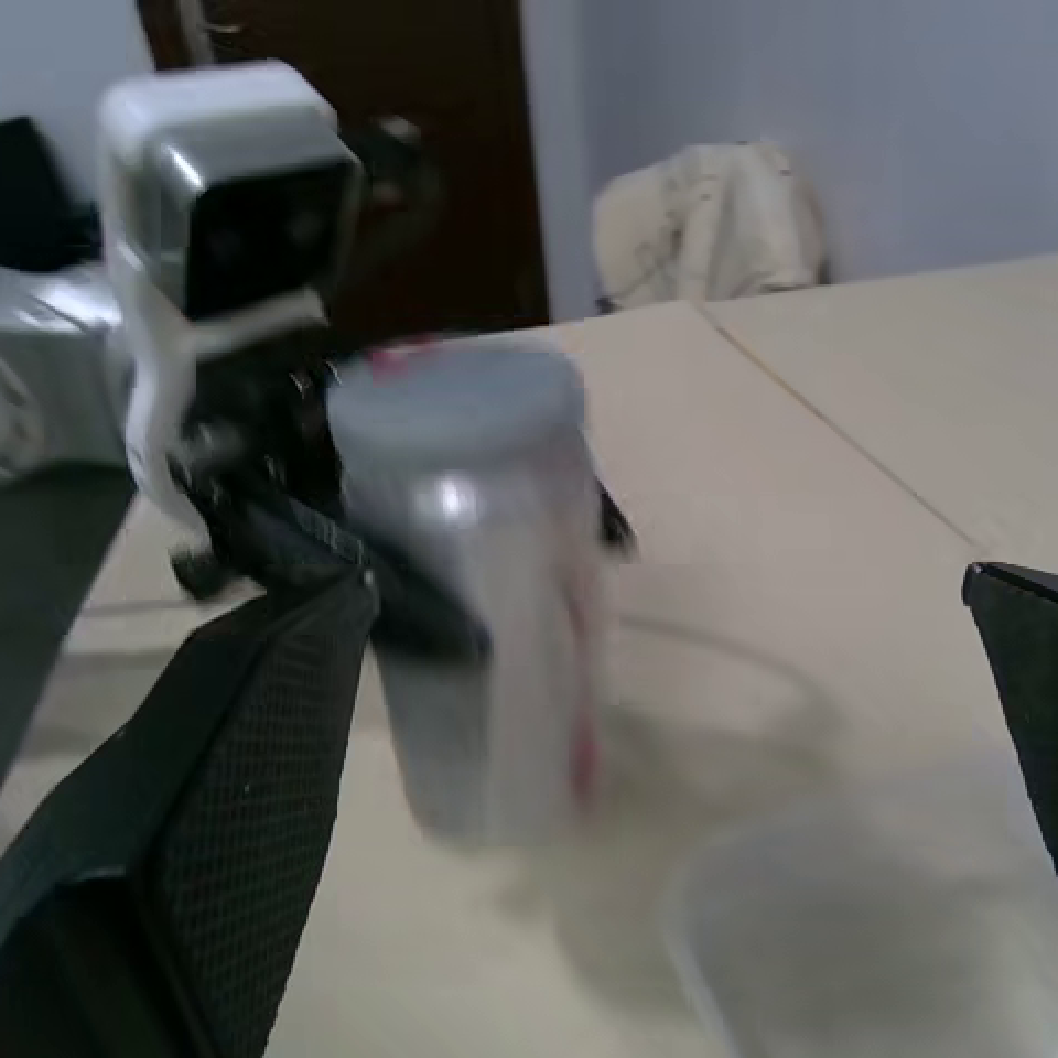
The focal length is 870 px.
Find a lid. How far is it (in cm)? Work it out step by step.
Pixel: (459, 402)
Edge pixels: (331, 419), (580, 385)
Apparent span = √((580 - 331)² + (419 - 385)²) = 251 px
True span ≈ 4.8 cm
Depth = focal length × true span / apparent span = 870 × 4.8 / 251 = 16.6 cm
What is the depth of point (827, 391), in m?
0.541
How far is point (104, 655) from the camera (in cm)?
36.0
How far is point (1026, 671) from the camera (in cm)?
8.9
